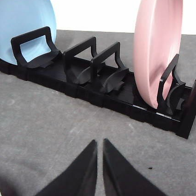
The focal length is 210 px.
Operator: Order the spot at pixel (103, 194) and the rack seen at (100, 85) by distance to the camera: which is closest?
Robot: spot at pixel (103, 194)
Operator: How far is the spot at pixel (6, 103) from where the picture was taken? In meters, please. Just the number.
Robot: 0.350
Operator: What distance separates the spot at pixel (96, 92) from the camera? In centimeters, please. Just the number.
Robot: 34.5
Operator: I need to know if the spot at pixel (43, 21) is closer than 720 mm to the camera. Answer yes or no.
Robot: yes
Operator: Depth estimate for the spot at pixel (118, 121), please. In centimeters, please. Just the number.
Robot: 32.3
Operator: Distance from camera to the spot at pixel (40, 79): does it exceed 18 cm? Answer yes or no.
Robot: yes
